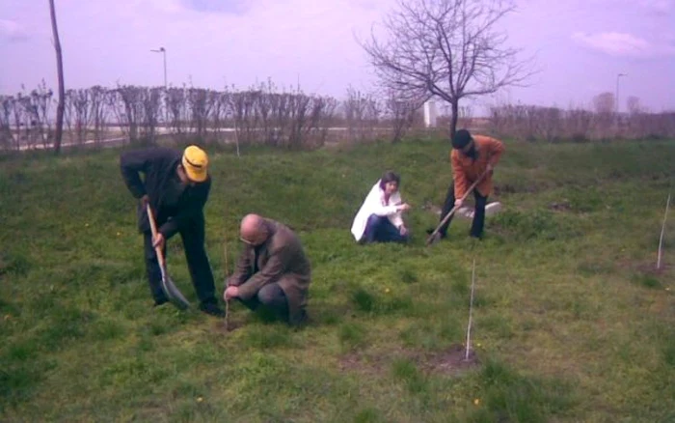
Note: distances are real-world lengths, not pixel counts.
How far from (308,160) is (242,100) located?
2.25 meters

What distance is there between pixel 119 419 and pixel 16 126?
10.6m

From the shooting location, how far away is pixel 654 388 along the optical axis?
5.81m

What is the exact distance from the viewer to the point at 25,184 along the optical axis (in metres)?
11.9

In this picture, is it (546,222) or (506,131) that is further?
(506,131)

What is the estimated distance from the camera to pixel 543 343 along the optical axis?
22.5 ft

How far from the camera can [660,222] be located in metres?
12.9

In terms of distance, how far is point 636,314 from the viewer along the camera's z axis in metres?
7.62

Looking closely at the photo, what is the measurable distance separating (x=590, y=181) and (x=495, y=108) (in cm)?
625

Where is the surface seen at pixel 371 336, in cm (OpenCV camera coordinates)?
(27, 97, 702)

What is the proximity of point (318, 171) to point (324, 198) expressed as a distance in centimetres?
146

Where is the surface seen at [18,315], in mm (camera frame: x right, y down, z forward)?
(-2654, 863, 7551)

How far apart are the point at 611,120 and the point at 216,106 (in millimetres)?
14694

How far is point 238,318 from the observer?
7.51m

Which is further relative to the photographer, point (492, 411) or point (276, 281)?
point (276, 281)

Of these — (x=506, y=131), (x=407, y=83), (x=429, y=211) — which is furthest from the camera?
(x=506, y=131)

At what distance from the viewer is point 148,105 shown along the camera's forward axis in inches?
638

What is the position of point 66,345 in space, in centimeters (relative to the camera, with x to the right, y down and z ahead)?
(-205, 101, 684)

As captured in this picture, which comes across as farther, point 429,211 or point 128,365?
point 429,211

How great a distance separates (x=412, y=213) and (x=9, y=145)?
6746mm

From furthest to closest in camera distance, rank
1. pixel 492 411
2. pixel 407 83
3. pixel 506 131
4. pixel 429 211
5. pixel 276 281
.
pixel 506 131 > pixel 407 83 > pixel 429 211 > pixel 276 281 > pixel 492 411

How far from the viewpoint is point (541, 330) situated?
717 centimetres

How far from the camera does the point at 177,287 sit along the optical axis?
8391mm
